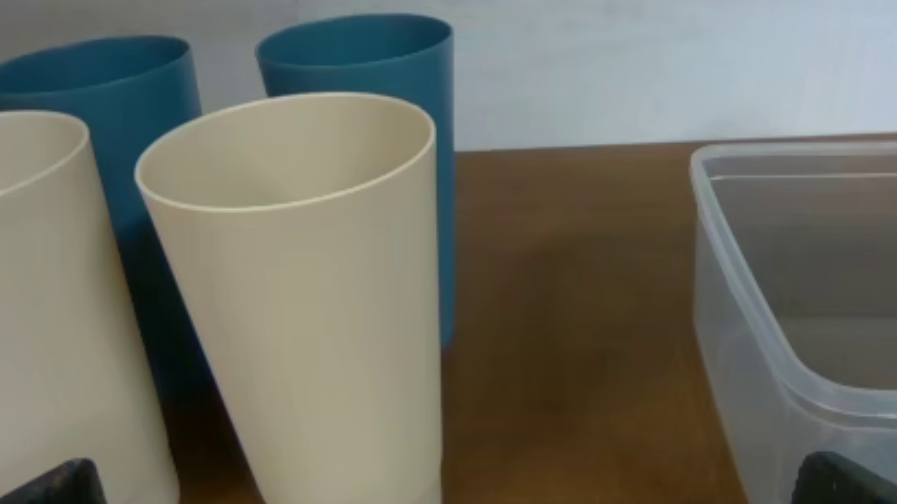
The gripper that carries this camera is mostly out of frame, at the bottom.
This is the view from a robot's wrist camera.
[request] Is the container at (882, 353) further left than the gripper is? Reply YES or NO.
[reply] NO
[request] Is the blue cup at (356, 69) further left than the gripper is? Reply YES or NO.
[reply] YES
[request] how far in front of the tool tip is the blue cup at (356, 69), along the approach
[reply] About 0.214 meters
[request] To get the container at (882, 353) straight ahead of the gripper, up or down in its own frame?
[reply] Down
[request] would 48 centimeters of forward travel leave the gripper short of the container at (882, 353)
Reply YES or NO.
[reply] NO
